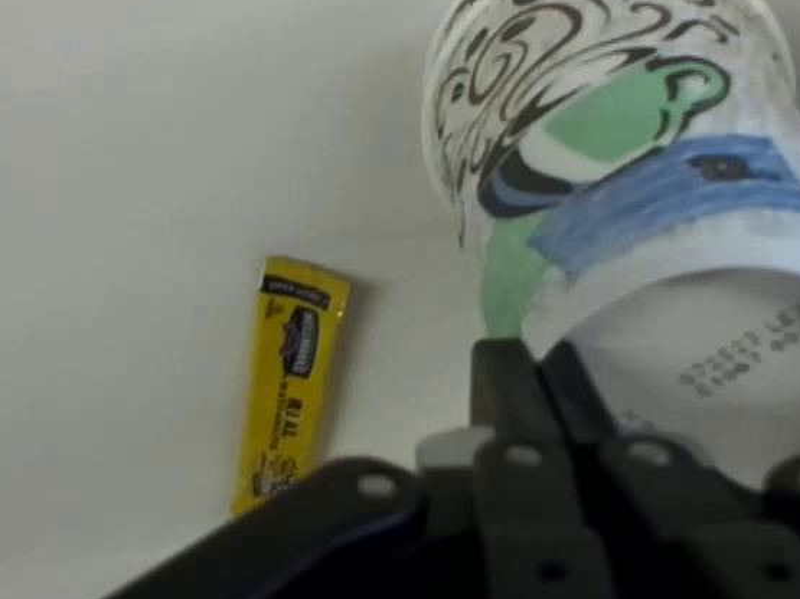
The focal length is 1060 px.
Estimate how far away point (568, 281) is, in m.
0.165
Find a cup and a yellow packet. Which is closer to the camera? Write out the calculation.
Cup: pixel (626, 164), depth: about 17.6 cm
Yellow packet: pixel (299, 294), depth: about 32.1 cm
Comparison: 17.6 < 32.1
Closer to the camera: cup
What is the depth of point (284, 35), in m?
0.284
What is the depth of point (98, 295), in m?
0.335
